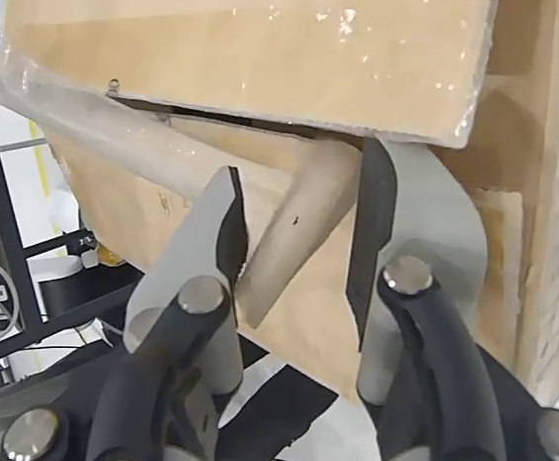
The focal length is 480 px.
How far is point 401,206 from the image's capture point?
93 mm

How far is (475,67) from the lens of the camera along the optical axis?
3.65 inches

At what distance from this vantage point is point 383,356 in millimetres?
86

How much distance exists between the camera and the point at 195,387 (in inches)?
3.23

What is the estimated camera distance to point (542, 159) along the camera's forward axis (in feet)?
0.384

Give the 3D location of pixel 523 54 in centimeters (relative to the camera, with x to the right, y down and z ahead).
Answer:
(6.0, -4.2, 11.0)

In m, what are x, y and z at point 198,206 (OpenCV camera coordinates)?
(-0.019, -0.004, 0.111)

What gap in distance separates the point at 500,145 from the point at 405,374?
72 mm

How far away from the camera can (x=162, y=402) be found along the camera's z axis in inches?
2.89

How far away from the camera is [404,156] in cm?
10.6

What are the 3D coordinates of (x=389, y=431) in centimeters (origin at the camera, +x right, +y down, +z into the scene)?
(1.7, 3.3, 8.3)

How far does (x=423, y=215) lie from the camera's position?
9.1 cm

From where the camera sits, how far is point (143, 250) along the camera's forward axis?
0.305m
